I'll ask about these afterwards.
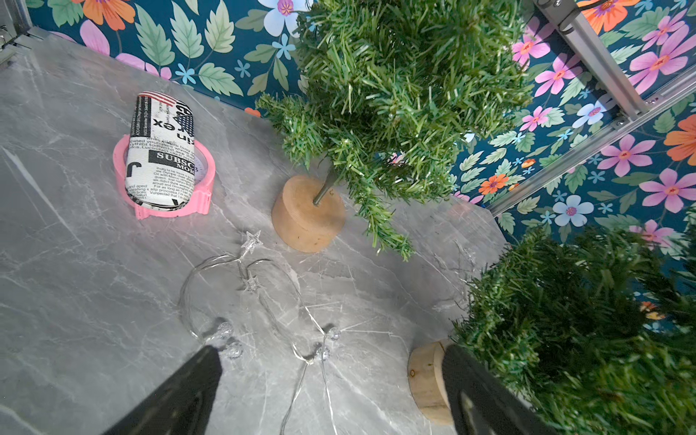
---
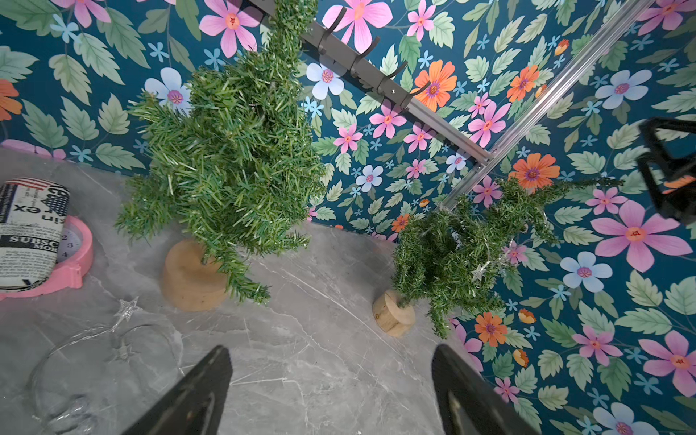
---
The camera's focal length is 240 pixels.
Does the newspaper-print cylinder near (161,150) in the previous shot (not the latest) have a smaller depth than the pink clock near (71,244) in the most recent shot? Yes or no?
Yes.
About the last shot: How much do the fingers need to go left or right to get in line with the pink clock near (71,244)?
14.1 inches left.
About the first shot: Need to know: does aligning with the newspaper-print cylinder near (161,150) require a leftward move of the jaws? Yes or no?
Yes.
